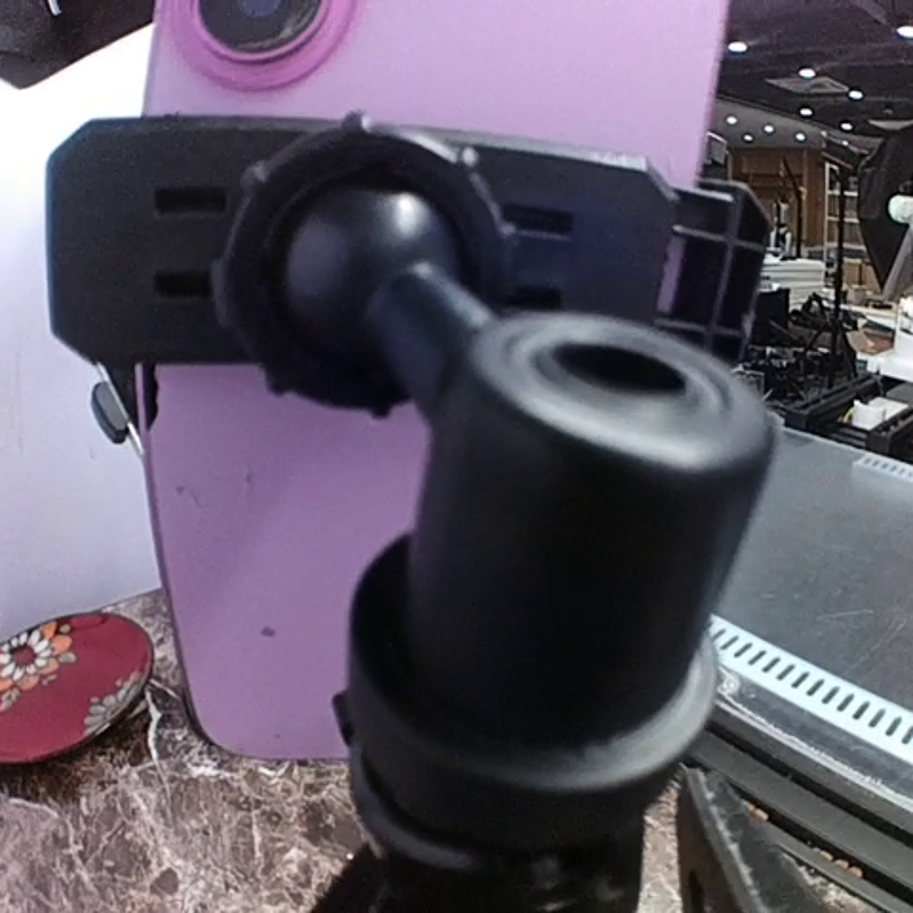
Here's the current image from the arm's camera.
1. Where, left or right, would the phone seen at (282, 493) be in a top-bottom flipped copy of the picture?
left
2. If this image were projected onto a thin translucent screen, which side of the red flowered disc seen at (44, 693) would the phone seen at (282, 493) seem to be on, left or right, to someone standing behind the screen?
left
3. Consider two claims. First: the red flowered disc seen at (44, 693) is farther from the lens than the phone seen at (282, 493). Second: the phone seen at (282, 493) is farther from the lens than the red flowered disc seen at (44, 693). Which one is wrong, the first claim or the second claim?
the second claim
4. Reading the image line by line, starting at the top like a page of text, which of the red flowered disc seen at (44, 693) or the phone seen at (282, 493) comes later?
the red flowered disc
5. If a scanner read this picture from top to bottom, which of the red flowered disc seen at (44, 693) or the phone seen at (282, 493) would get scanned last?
the red flowered disc
